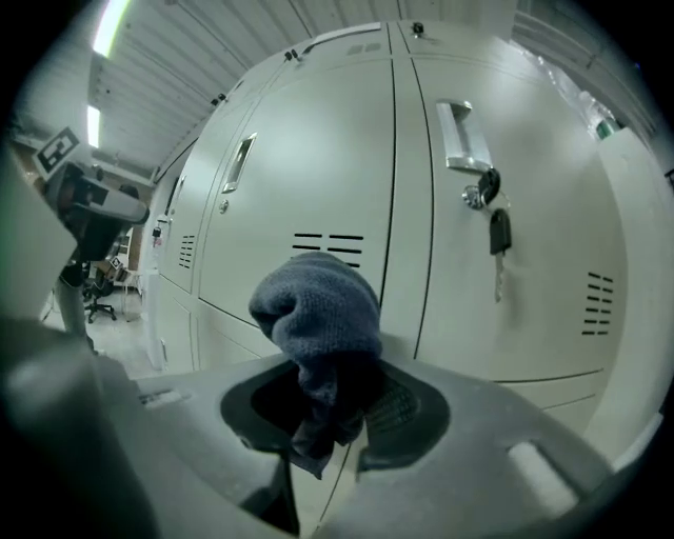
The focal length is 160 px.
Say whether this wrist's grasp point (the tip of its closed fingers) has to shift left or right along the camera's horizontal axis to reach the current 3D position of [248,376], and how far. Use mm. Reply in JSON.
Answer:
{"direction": "left", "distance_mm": 34}

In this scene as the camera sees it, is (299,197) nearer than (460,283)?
No

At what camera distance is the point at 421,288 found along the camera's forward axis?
0.106 meters

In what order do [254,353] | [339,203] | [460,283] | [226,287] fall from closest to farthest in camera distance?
[460,283] < [339,203] < [254,353] < [226,287]

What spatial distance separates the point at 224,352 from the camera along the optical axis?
0.563 feet

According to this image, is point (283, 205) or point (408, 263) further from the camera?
point (283, 205)

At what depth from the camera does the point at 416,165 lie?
4.42 inches

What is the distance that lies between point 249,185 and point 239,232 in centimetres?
6.4

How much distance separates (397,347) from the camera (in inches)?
4.23

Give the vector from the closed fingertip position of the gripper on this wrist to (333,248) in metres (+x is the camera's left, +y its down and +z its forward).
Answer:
(-0.003, -0.070, 0.024)

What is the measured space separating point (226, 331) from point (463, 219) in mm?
271

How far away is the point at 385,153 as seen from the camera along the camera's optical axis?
122mm

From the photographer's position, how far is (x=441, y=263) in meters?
0.102

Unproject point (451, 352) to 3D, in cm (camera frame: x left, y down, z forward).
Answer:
(-8.2, 6.0, 9.4)

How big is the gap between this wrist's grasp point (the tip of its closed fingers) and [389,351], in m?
0.046

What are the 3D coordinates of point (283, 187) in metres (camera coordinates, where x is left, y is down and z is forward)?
(0.059, -0.089, 0.156)

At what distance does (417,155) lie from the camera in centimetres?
11.2

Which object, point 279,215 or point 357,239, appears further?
point 279,215

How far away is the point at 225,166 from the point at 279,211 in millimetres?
183

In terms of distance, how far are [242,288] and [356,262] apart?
0.433ft

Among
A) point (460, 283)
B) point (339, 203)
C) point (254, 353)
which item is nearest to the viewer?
point (460, 283)

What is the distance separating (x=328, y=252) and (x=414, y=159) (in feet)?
0.363

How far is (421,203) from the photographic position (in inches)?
4.31

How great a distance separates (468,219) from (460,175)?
4.0 centimetres

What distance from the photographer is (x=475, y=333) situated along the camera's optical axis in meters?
0.089

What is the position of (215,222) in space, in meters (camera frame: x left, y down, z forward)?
(0.183, -0.071, 0.199)

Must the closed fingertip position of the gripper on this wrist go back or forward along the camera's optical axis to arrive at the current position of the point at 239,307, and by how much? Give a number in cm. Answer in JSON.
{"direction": "forward", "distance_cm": 5.8}
